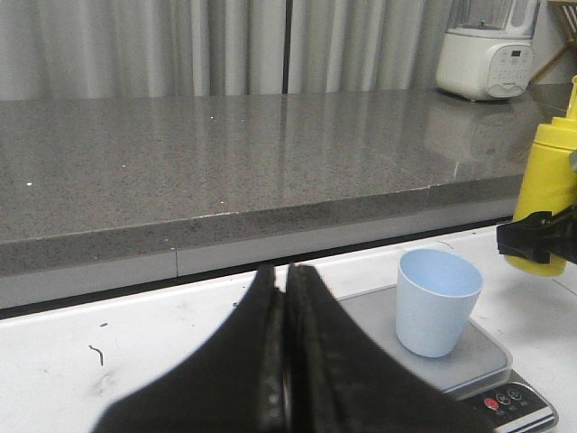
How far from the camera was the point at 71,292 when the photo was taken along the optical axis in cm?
52.1

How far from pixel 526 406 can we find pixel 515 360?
0.08m

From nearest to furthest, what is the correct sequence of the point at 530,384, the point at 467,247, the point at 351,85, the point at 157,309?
the point at 530,384 < the point at 157,309 < the point at 467,247 < the point at 351,85

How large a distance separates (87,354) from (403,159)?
1.809 ft

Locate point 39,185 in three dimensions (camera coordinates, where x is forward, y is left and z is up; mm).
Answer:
(590, 331, 15)

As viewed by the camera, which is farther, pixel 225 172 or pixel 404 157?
pixel 404 157

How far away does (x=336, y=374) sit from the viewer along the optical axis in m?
0.07

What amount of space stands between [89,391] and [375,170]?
1.602ft

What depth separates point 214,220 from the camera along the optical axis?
21.46 inches

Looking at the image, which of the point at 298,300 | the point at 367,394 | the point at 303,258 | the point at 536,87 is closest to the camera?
the point at 367,394

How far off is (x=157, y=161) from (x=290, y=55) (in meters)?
0.62

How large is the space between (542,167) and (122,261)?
1.576ft

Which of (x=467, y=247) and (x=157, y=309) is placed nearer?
(x=157, y=309)

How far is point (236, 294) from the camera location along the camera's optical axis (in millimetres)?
558

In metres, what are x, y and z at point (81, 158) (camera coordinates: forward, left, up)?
(0.685, 0.320, 0.059)

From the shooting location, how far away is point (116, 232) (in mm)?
505

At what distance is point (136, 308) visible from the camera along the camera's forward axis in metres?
0.53

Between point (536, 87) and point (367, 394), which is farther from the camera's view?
point (536, 87)

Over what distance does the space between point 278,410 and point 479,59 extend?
1240 mm

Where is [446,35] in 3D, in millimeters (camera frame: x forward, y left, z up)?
(1239, -437, 447)

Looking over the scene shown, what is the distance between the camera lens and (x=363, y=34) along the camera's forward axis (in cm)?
125.1

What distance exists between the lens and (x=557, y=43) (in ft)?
5.01

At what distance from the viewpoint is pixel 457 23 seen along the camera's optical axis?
1313 millimetres
